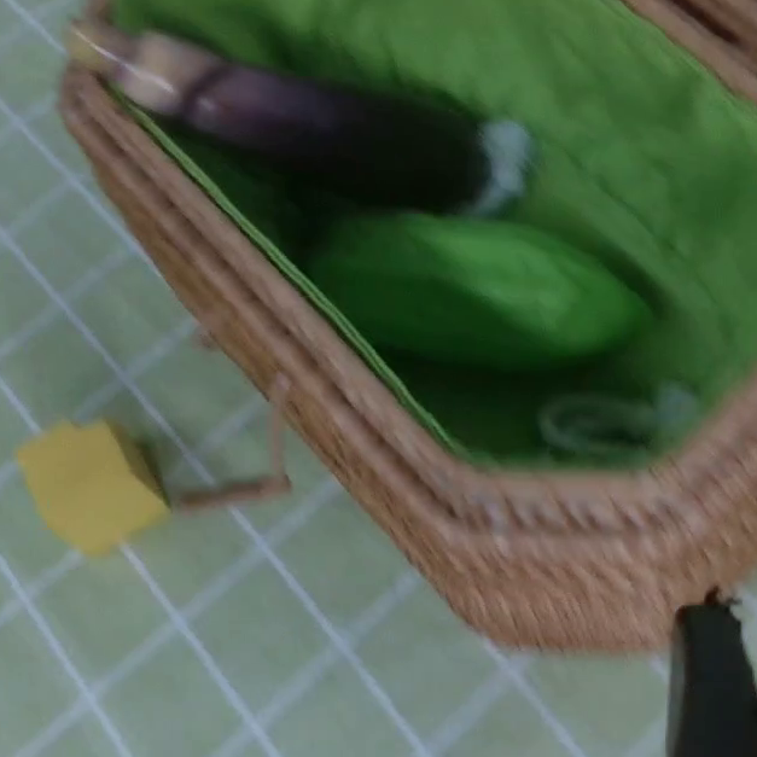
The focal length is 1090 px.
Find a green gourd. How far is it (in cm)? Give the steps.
Position in the image: (472, 293)
Endpoints: (469, 369), (487, 221)
Size in pixels = sqrt((487 - 469)^2 + (369 - 221)^2) = 149 px
Actual size: about 5.5 cm
Distance from the camera = focal length * actual size / size in pixels = 1090 * 5.5 / 149 = 40.2 cm
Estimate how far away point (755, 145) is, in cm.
32.9
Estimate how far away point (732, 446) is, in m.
0.285
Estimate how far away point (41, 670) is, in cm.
40.6
